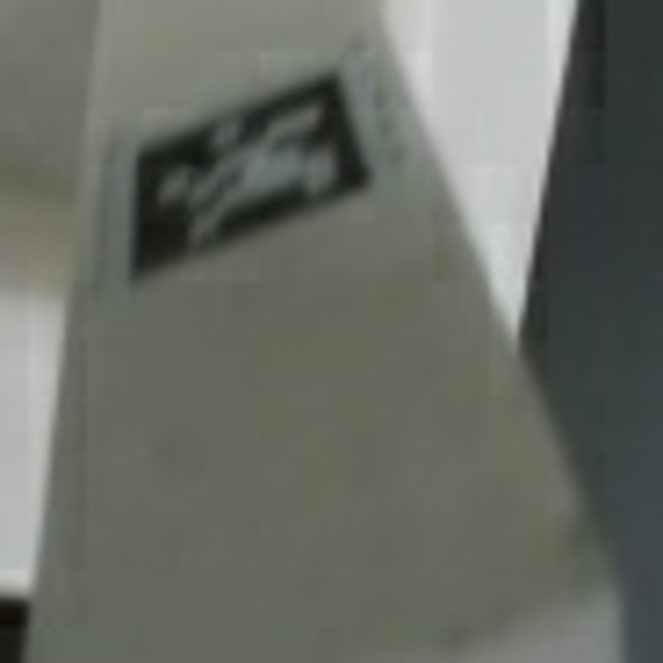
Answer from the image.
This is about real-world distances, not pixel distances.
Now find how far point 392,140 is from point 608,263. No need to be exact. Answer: About 11 cm.
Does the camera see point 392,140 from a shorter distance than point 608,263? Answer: Yes.
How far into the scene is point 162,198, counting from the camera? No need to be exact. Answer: About 10 cm.
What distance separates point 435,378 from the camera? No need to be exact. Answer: About 8 cm.
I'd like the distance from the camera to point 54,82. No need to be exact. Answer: About 18 cm.
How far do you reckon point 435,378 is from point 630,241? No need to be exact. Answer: About 14 cm.
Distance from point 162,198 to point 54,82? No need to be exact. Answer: About 8 cm.
